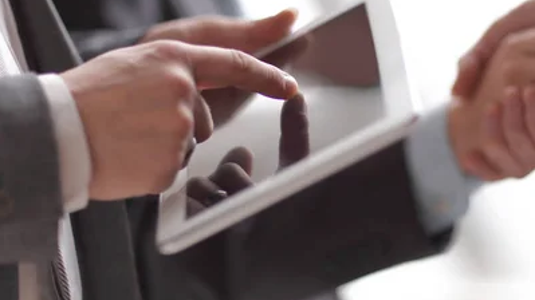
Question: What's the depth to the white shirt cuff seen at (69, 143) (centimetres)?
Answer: 83.7 cm

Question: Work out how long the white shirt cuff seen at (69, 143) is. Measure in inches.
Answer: 3.0 in

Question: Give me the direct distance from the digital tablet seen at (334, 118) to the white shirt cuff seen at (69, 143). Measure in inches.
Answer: 7.6 in

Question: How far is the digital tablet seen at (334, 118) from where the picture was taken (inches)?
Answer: 37.9 in

